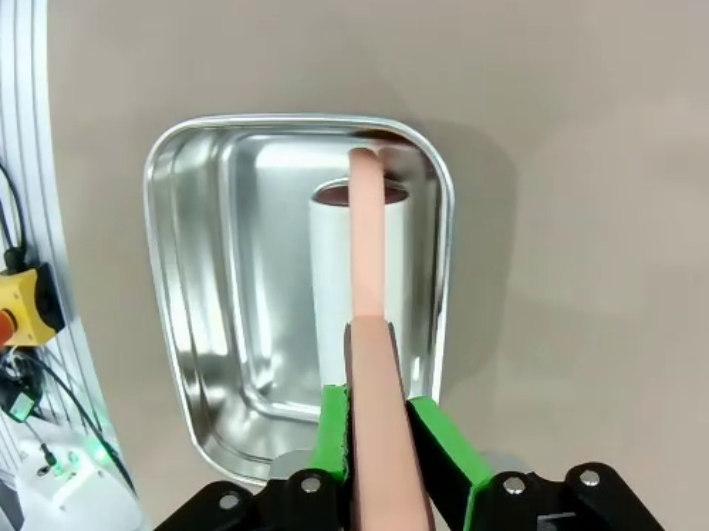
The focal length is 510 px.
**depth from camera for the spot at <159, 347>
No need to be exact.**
Close to 31 cm.

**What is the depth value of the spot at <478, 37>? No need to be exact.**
Looks like 21 cm.

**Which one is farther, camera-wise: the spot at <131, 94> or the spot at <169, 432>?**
The spot at <169, 432>, by depth.

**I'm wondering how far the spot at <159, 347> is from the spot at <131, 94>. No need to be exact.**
Looks like 16 cm.

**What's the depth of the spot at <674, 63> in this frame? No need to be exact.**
Approximately 19 cm.

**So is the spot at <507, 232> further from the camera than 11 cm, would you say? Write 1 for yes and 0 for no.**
1

